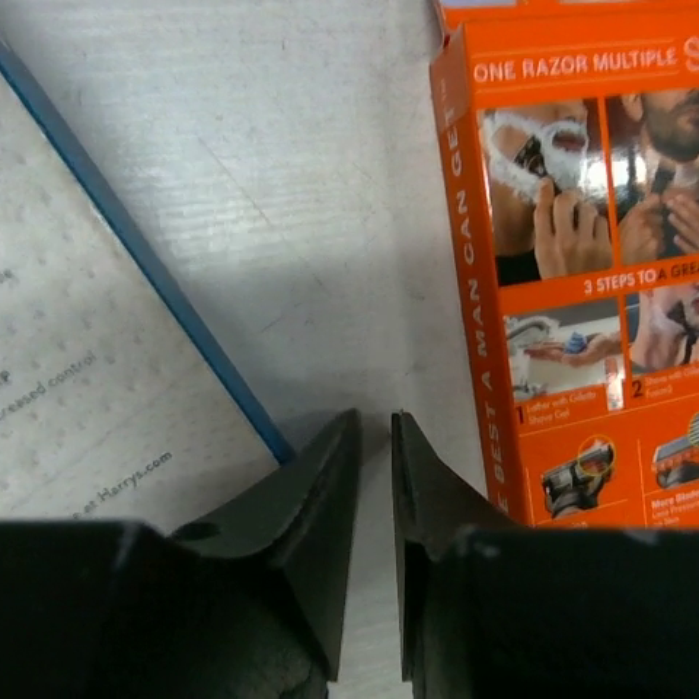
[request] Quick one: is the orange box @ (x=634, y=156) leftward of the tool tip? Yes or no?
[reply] no
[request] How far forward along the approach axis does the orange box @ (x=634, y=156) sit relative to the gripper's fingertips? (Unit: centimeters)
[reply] roughly 4.3cm
